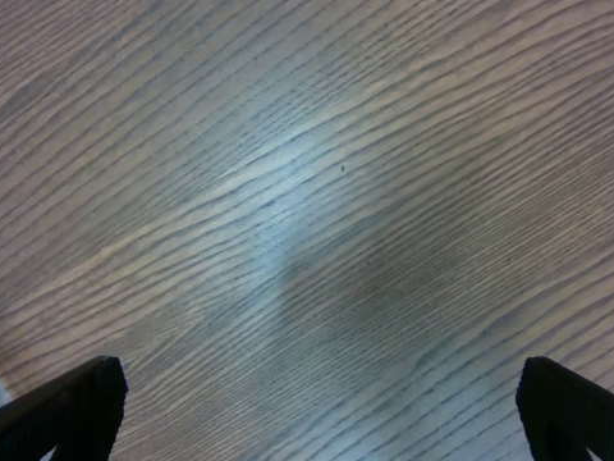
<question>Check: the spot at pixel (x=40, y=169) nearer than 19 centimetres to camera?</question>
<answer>No.</answer>
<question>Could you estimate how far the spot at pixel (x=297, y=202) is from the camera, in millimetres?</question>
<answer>267 millimetres.</answer>
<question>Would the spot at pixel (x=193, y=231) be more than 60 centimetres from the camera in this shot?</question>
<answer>No.</answer>
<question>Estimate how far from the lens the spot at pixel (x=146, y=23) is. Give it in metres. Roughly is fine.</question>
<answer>0.27 metres.</answer>
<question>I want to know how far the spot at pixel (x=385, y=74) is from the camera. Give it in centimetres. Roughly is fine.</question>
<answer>26 centimetres.</answer>
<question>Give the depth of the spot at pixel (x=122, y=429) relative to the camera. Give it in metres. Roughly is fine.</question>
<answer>0.28 metres.</answer>
